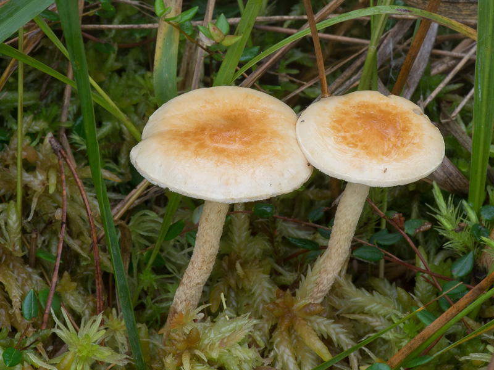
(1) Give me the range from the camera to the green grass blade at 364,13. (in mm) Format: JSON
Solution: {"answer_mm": 173}
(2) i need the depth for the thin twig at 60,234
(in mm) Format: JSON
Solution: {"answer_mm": 189}
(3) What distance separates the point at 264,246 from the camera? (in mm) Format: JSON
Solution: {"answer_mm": 221}
